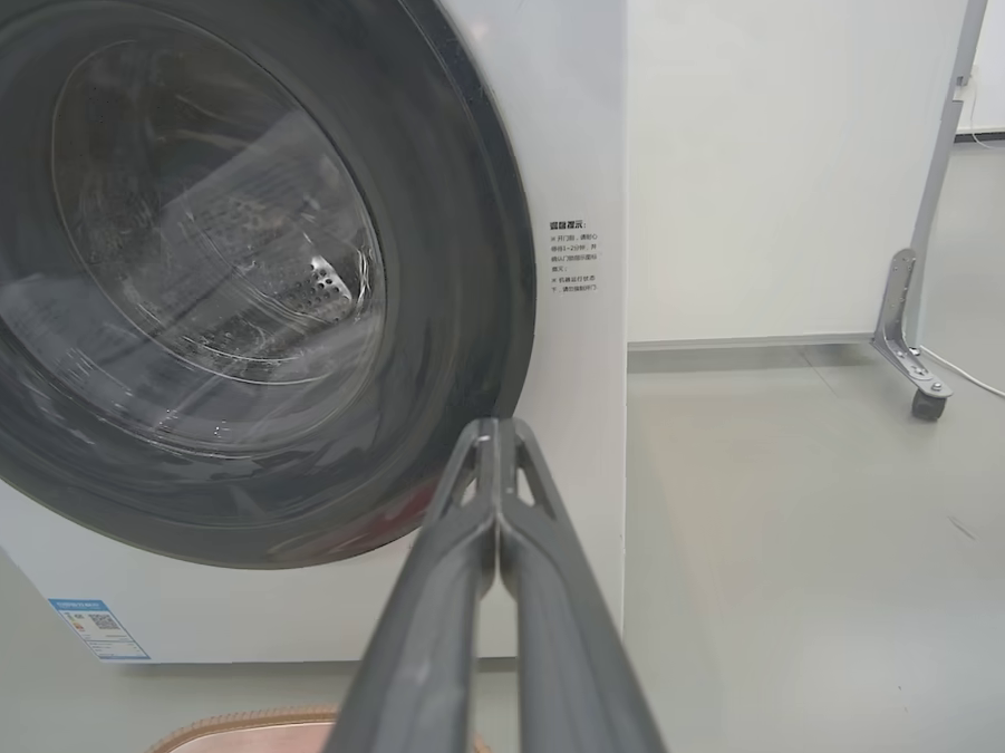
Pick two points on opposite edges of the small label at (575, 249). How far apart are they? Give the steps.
Physical size: about 4.6 cm
Endpoints: (575, 220), (575, 293)
Size in the image = 293 - 220 = 73 px
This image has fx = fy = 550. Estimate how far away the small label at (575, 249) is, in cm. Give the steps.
Distance = focal length * physical size / size in the image = 550 * 4.6 / 73 = 34.7 cm
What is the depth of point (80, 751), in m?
0.54
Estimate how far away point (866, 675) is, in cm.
53.9
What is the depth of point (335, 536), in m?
0.42
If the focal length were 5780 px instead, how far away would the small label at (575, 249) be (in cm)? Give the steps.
Distance = focal length * physical size / size in the image = 5780 * 4.6 / 73 = 364.2 cm
